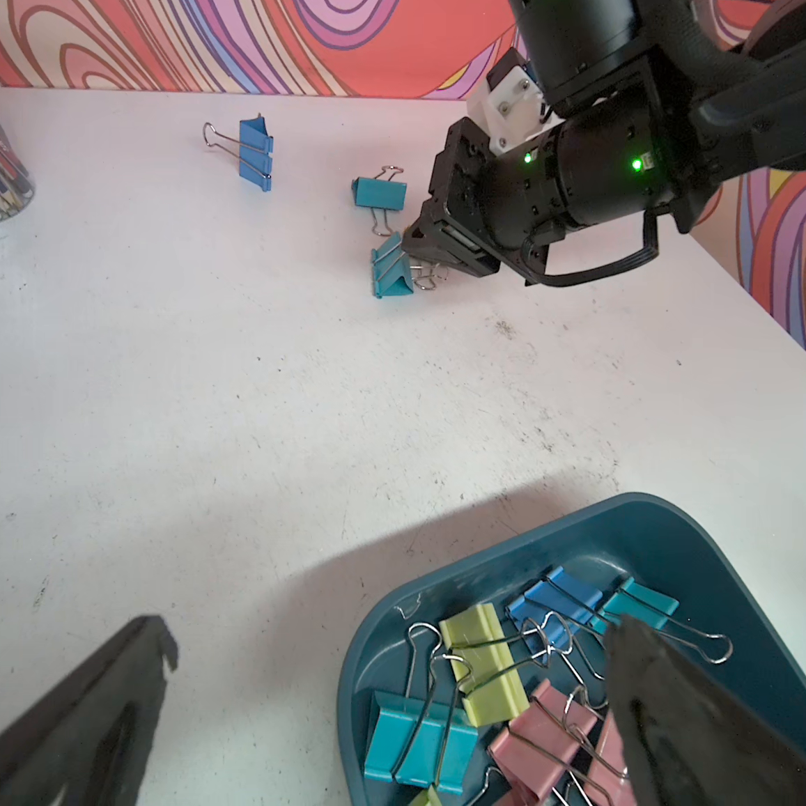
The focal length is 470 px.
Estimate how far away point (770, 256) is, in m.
0.621
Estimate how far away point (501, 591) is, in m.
0.295
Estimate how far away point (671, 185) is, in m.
0.226
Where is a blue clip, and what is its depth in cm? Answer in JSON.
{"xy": [391, 267], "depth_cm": 40.9}
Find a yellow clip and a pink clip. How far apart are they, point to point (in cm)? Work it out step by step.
Yellow clip: at (498, 703), depth ≈ 23.7 cm
Pink clip: at (535, 740), depth ≈ 24.2 cm
Offset in the image plane ≈ 3.0 cm
Depth offset = 24.2 − 23.7 = 0.5 cm
Straight-line distance = √(offset in the image plane² + depth offset²) = √(3.0² + 0.5²) = 3.0 cm
